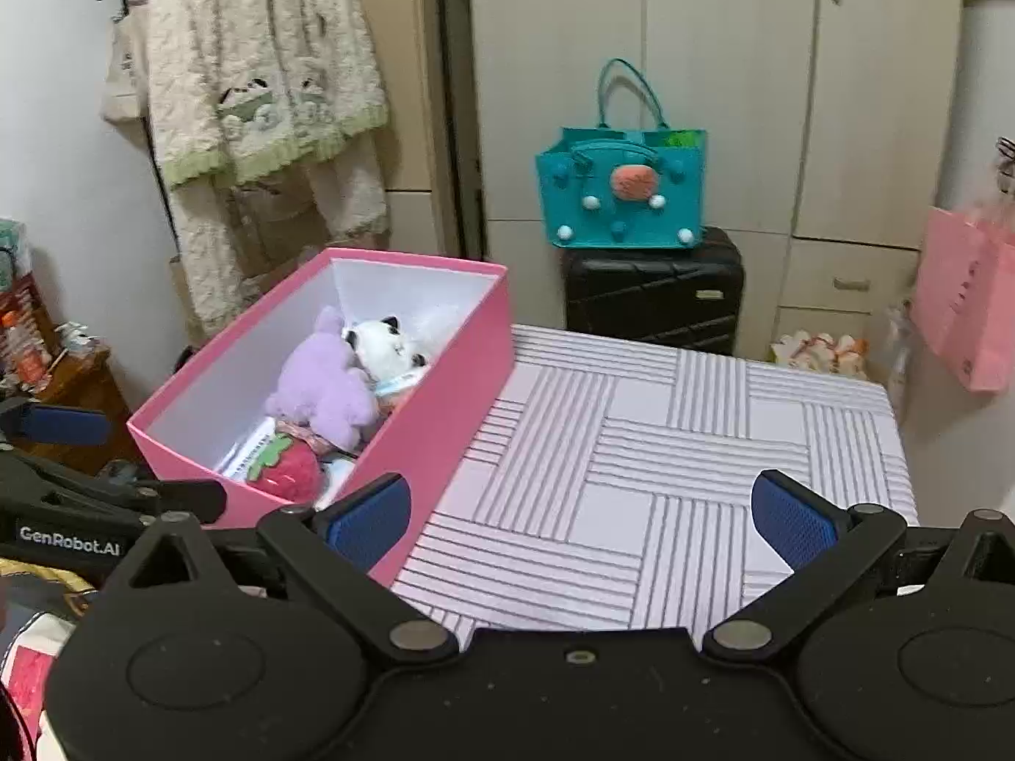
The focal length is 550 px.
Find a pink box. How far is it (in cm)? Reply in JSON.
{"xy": [202, 414], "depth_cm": 37.8}
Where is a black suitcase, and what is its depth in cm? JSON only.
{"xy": [670, 298], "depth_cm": 104.6}
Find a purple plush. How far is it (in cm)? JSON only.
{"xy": [324, 394], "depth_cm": 38.1}
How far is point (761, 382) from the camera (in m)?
0.525
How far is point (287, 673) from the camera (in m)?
0.046
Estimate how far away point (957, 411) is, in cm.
91.9
